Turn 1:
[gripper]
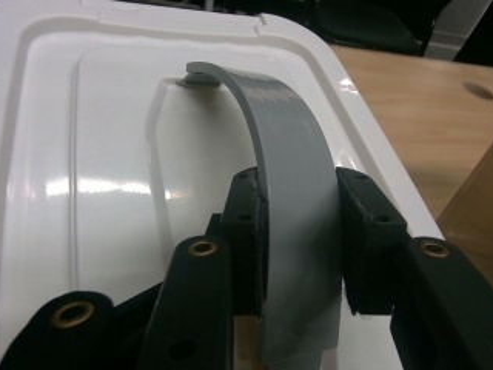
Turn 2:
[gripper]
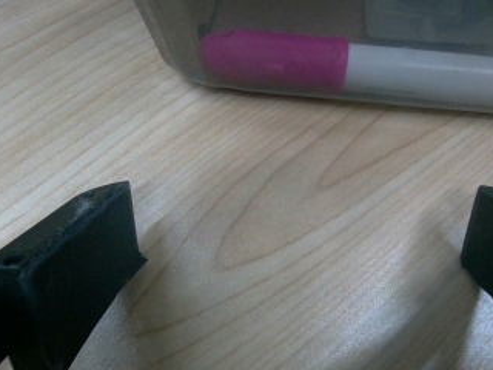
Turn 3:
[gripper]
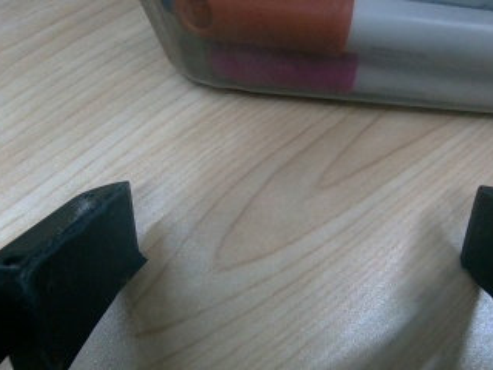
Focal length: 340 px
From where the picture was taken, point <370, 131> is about 4.5 in away.
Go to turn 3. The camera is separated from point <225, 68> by 4.3 in.
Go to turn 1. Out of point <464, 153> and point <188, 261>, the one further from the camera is point <464, 153>.
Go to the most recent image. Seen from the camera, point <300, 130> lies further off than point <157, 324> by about 0.9 in.
